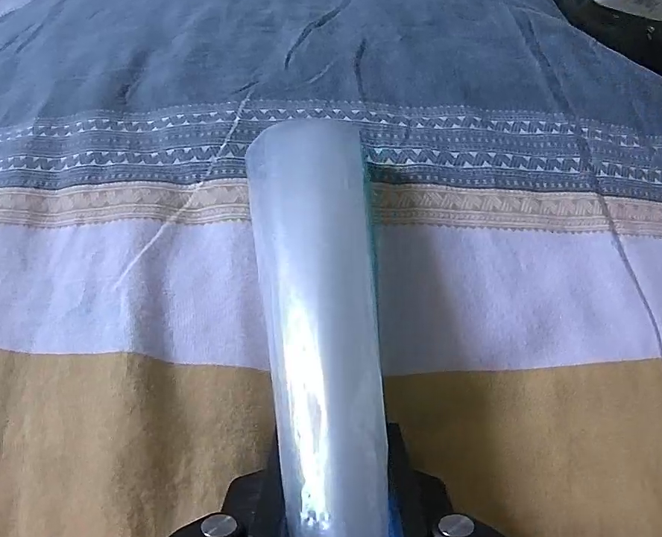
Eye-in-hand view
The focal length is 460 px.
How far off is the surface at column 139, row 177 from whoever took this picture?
17.0 cm

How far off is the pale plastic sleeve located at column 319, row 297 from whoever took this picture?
10.8 cm

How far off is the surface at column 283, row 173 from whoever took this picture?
12.8 cm

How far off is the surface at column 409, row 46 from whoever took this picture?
22.6 cm

